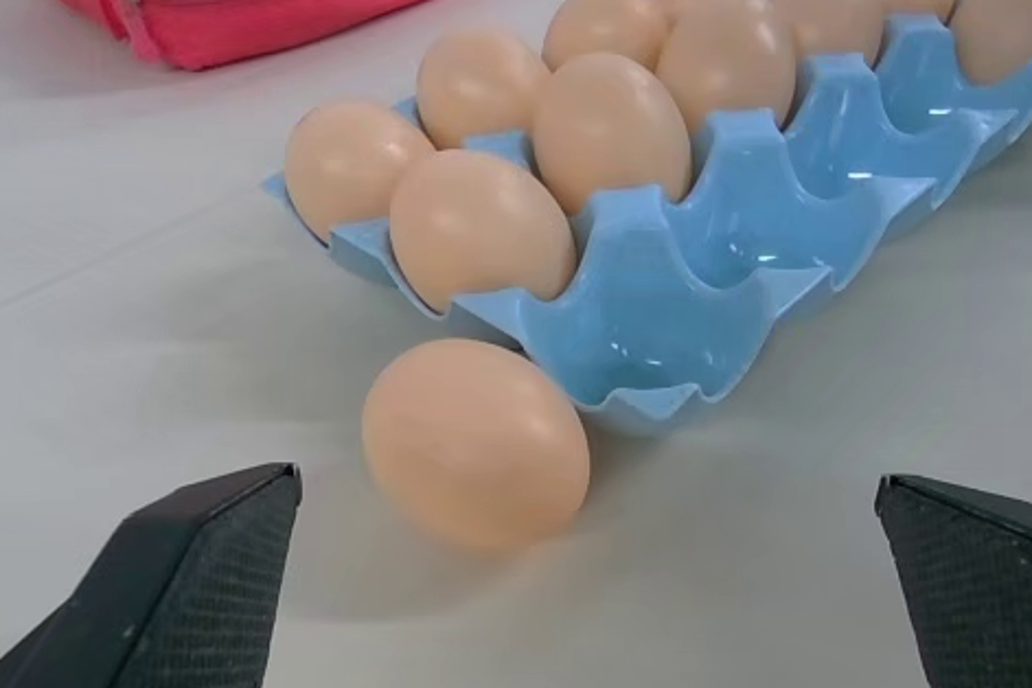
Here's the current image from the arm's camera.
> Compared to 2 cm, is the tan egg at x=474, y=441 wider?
Yes.
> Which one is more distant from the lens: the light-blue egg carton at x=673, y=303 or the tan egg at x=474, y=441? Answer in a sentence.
The light-blue egg carton is the more distant one.
